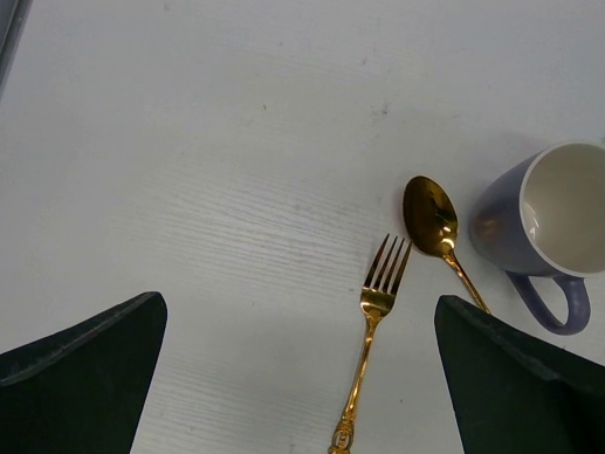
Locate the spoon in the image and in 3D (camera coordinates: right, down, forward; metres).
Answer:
[433, 213], at (0.096, -0.010, 0.334)

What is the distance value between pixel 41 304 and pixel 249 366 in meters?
0.160

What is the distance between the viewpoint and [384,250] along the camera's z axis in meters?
0.354

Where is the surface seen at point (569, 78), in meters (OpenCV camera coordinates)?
(0.226, -0.125, 0.383)

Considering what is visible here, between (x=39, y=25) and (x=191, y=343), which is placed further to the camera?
(x=39, y=25)

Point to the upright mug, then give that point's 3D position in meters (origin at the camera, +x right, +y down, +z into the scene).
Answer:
(569, 213), at (0.188, -0.009, 0.315)

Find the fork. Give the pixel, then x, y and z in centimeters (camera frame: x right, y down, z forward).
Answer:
[378, 301], at (5.8, 5.7, 34.7)

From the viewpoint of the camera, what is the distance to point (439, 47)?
0.381 m

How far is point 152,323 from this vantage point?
13.9 cm

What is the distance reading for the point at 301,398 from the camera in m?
0.336

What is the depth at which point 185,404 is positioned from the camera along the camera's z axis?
0.332 metres

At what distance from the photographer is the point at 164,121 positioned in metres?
0.361

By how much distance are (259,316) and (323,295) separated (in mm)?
51

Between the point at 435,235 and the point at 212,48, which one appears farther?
the point at 212,48

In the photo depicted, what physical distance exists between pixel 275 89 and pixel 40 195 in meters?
0.196

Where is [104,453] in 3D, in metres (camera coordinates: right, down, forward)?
(-0.047, 0.054, 0.107)

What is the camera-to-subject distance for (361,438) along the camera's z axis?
334 mm

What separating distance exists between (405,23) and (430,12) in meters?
0.024

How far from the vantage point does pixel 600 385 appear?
71mm
